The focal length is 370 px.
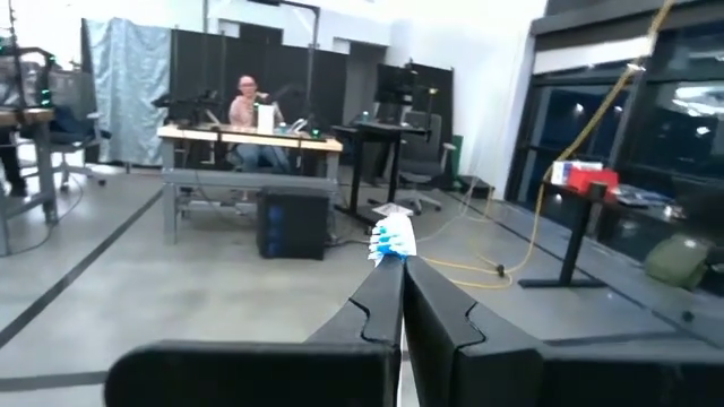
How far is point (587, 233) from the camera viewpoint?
3866 millimetres

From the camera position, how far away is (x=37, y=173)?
2.63 m

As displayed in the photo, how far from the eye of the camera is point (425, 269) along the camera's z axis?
94 millimetres

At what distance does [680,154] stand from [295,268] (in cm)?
353.5

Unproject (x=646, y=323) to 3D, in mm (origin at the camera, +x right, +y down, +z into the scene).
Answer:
(1827, 760, 2355)

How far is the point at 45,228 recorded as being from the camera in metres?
2.61

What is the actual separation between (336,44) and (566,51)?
2822 mm

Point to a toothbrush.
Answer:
(391, 240)

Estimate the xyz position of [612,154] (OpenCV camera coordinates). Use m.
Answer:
(2.577, -0.551, 3.784)

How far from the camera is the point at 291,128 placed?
9.545 ft

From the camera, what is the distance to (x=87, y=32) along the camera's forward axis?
3.84 meters

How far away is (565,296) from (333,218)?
1.90m

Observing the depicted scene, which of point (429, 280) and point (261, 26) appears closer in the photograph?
point (429, 280)

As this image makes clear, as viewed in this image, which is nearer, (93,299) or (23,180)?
(93,299)

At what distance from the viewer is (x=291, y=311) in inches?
79.48

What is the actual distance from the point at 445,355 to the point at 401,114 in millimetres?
3422

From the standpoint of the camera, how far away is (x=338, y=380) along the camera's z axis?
36 mm

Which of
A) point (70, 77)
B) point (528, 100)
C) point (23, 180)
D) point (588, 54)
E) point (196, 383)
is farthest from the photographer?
point (528, 100)
